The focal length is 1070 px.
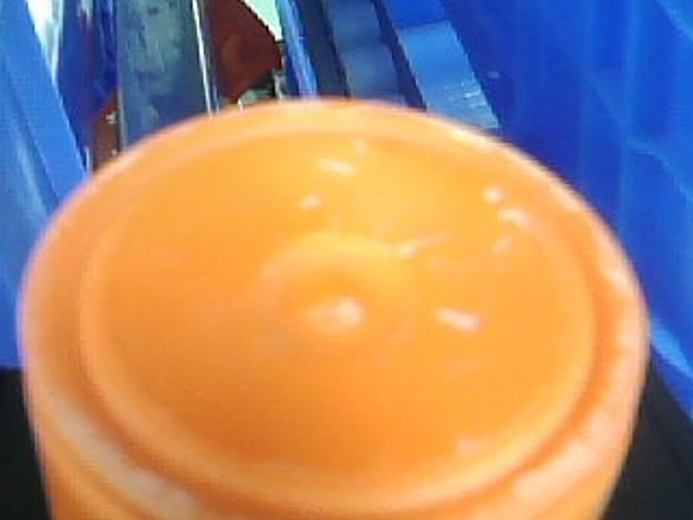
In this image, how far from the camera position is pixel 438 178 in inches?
3.61

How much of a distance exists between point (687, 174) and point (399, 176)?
188 millimetres

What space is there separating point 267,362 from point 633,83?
21.2cm

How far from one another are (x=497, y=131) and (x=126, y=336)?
0.365 m

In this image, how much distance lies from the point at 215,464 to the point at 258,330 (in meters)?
0.011

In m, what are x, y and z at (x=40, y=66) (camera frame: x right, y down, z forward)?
(-0.081, -0.051, 0.278)

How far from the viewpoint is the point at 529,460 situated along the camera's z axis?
0.252ft

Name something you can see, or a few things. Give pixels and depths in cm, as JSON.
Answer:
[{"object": "orange-capped bottle", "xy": [334, 328], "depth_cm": 8.1}]

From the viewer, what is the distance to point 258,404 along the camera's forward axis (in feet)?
0.253

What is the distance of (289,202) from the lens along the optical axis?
89 mm

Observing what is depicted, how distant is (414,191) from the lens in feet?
0.297

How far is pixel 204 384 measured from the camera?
0.078 meters

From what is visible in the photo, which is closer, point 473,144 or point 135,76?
point 473,144

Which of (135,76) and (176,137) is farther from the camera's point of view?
(135,76)

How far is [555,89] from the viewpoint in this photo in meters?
0.339

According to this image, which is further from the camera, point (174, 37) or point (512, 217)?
point (174, 37)

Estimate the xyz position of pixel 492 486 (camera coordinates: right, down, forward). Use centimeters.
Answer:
(1.0, 1.5, 7.6)

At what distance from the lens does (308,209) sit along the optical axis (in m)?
0.088
